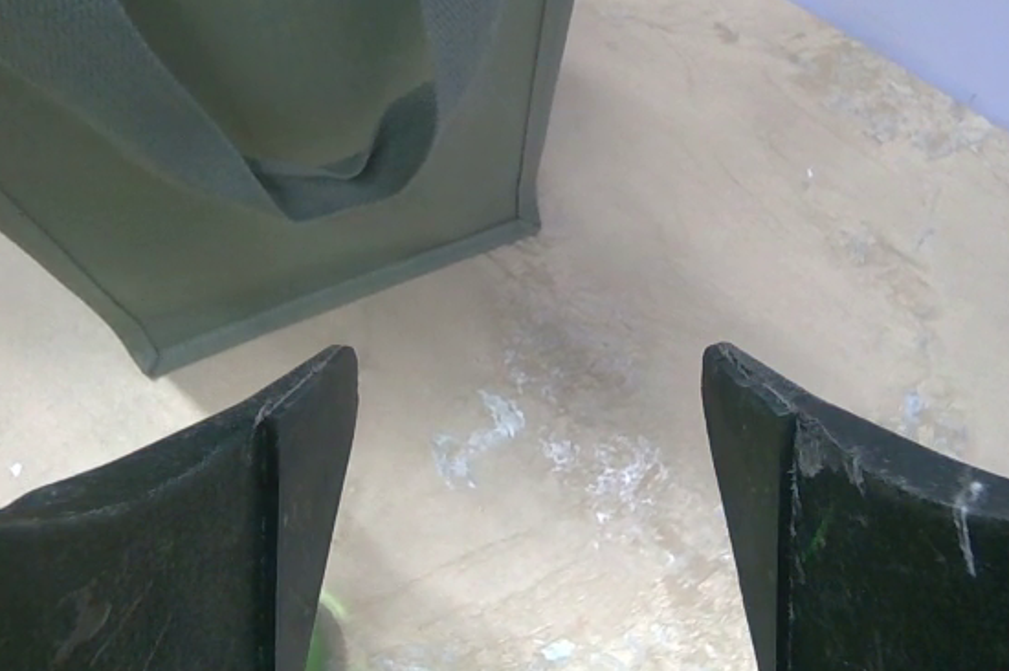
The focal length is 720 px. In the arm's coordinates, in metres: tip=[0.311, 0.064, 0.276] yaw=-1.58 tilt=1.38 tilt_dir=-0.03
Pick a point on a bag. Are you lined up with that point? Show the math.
Bag: at (266, 70)
Spot straight below the gripper: (485, 542)
Error right in the image ≈ -0.087 m
Error up in the image ≈ 0.127 m
Image right, in the arm's axes = (cos(yaw), sin(yaw)) = (cos(-1.58), sin(-1.58)) = (-0.009, -1.000)
Image up, in the arm's axes = (-sin(yaw), cos(yaw)) = (1.000, -0.009)
Move = error right · image right + error up · image up = -0.087 · (-0.009, -1.000) + 0.127 · (1.000, -0.009) = (0.128, 0.086) m
New position = tip + move = (0.311, 0.064) + (0.128, 0.086) = (0.439, 0.150) m
Length of the move = √(0.128² + 0.086²) = 0.154 m
Lined up (within 0.02 m)? 0.154 ≥ 0.02, so no
